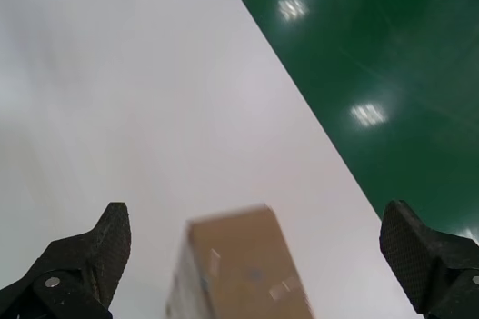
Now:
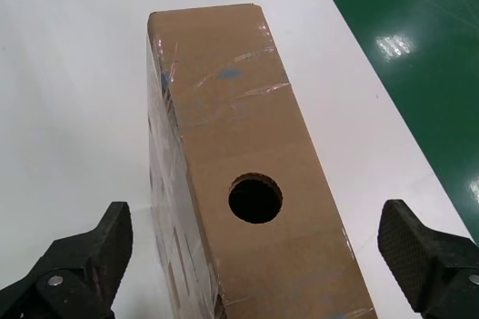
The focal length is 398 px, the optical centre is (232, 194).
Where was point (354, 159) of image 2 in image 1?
[339, 257]
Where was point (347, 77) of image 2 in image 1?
[329, 181]
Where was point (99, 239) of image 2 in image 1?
on the gripper
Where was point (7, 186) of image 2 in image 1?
hidden
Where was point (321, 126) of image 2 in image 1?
[309, 228]
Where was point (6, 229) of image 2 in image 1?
out of view
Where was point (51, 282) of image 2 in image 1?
on the gripper
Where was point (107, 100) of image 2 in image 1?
hidden
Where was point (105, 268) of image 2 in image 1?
on the gripper
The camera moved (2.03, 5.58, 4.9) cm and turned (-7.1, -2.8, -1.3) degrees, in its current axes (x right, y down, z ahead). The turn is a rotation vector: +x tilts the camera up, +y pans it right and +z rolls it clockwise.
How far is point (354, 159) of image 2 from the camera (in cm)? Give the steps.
Same point in image 1: (339, 257)
Lens distortion: small
Corrected for the turn = (339, 257) rotated by (7.1, 2.8, 1.3) degrees = (358, 210)
Shift in y = 210 - 159 = 51 px
Pixels from centre = 210 - 194 = 16 px
Depth = (focal length × move down - pixels from centre × move ahead) / shift = (398 × 5.58 - 16 × 4.9) / 51 = (2220.84 - 78.4) / 51 = 2142.44 / 51 = 42.0 cm
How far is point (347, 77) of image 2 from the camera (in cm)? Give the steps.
Same point in image 1: (329, 181)
Lens distortion: small
Corrected for the turn = (329, 181) rotated by (7.1, 2.8, 1.3) degrees = (352, 133)
Shift in y = 133 - 77 = 56 px
Pixels from centre = 133 - 194 = -61 px
Depth = (focal length × move down - pixels from centre × move ahead) / shift = (398 × 5.58 - (-61) × 4.9) / 56 = (2220.84 - (-298.9)) / 56 = 2519.74 / 56 = 45.0 cm
